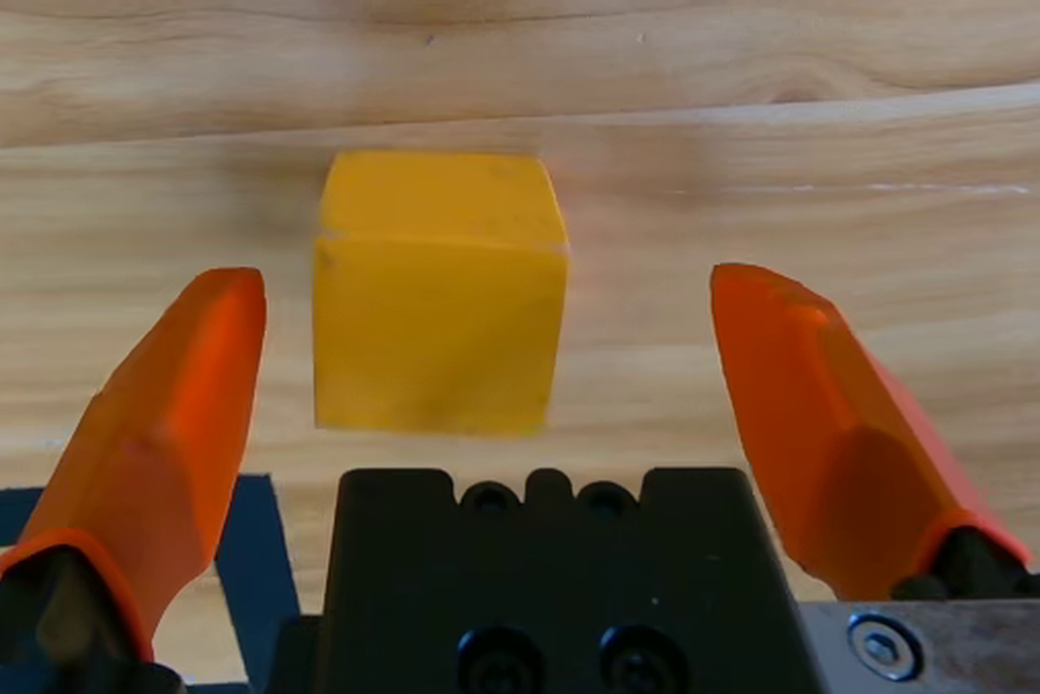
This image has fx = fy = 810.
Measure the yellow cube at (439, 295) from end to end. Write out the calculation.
Actual size ≈ 5.0 cm
Edges: (434, 432), (445, 155)
Size in the image = √((445 − 434)² + (432 − 155)²) = 277 px
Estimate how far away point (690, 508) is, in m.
0.08
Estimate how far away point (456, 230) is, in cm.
12.5
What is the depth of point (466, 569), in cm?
7.2
